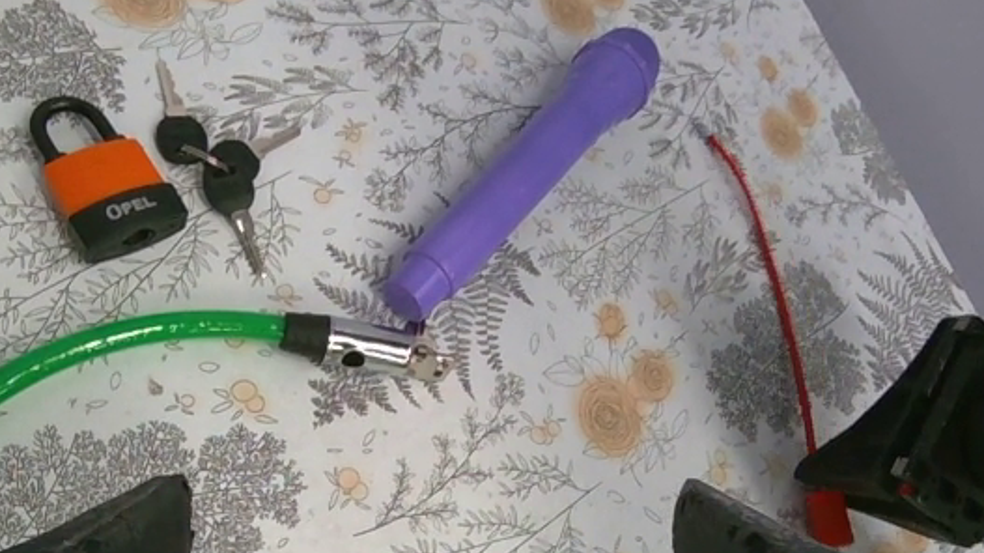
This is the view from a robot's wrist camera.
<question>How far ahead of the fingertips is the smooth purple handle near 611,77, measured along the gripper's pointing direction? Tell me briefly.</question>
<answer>Something like 13.3 inches.</answer>
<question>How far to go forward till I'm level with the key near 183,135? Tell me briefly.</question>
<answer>Roughly 9.5 inches.</answer>
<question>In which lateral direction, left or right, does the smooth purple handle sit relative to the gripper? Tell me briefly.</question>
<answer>Right, I think.</answer>
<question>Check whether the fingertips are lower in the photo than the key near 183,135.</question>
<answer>Yes.</answer>
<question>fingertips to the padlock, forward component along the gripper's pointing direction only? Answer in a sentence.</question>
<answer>The padlock is 7.4 inches ahead.</answer>
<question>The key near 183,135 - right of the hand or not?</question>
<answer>no</answer>
